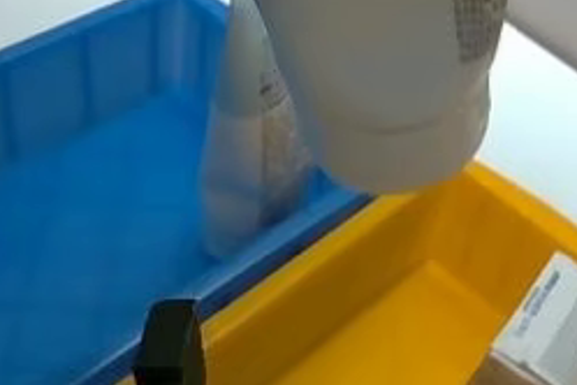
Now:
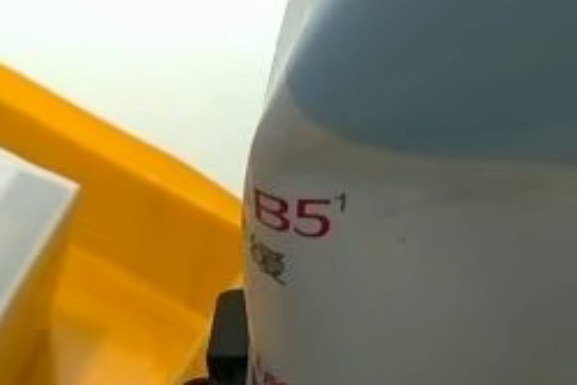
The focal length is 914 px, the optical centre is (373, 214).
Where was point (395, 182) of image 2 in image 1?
out of view
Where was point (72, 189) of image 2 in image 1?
out of view
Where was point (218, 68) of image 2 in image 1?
out of view
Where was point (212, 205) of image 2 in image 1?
out of view
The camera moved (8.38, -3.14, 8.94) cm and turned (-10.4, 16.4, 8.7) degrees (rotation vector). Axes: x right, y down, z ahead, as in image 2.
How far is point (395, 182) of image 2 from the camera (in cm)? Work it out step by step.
In image 1: out of view, so can't triangulate
Estimated depth ≈ 8.9 cm
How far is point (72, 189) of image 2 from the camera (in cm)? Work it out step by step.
In image 1: out of view, so can't triangulate
Estimated depth ≈ 27.4 cm
